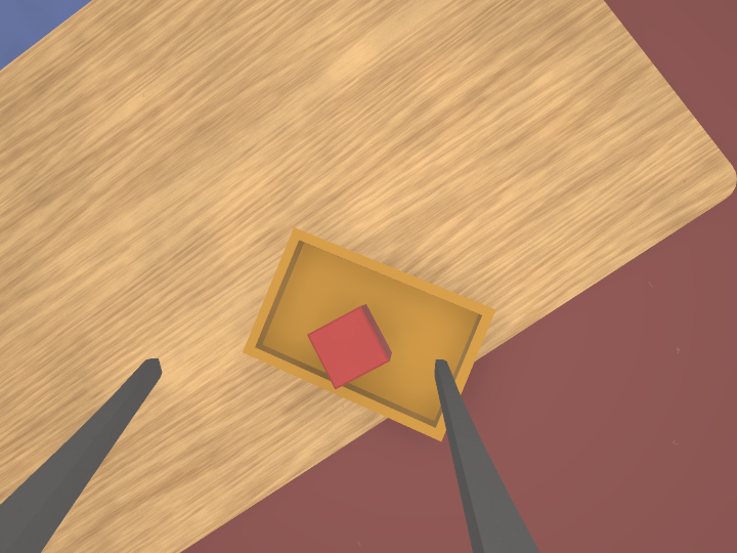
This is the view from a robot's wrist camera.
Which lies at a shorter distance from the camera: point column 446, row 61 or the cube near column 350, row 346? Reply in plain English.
The cube near column 350, row 346 is in front.
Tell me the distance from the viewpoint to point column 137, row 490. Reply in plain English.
Around 293 millimetres.
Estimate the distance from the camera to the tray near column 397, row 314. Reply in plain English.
About 276 millimetres from the camera.
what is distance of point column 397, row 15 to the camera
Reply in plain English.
The camera is 286 millimetres from point column 397, row 15.
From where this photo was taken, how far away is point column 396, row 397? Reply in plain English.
Around 274 millimetres.
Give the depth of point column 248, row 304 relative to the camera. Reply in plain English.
Looks like 290 millimetres.
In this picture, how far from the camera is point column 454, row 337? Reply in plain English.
It's roughly 272 millimetres from the lens.
